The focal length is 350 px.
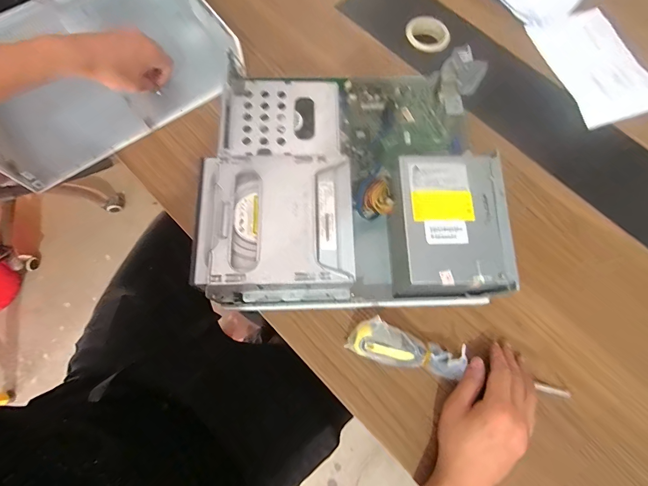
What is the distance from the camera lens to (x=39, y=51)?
0.350 meters

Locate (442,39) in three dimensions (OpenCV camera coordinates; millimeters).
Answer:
(192, -327, 558)

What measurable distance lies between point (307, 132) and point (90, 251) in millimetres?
1053

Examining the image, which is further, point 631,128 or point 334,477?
point 334,477

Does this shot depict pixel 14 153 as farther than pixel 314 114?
Yes

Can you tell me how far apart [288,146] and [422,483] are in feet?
1.264

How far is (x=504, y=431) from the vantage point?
32.6 cm

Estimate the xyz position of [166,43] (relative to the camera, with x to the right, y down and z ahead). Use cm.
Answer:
(-25.7, -32.6, 56.7)

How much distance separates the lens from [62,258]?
3.623 ft

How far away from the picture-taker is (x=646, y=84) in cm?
54.3

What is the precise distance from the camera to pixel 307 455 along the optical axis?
20.18 inches

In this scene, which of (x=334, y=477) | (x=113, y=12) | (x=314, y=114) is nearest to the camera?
(x=314, y=114)

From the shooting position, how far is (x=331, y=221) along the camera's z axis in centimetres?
36.6

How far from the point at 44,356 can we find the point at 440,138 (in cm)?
124.1

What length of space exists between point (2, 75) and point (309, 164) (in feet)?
1.003

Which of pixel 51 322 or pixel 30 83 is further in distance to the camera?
pixel 51 322

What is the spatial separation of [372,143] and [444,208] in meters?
0.160

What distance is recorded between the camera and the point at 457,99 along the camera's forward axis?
0.477 metres

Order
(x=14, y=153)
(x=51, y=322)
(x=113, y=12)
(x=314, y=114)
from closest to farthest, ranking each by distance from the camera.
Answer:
(x=314, y=114), (x=14, y=153), (x=113, y=12), (x=51, y=322)

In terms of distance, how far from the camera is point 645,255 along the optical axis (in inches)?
17.19

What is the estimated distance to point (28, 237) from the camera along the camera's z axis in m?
1.063

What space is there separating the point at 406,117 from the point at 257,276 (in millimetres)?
318

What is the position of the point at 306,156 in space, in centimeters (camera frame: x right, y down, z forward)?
(-1.9, -9.7, 38.7)
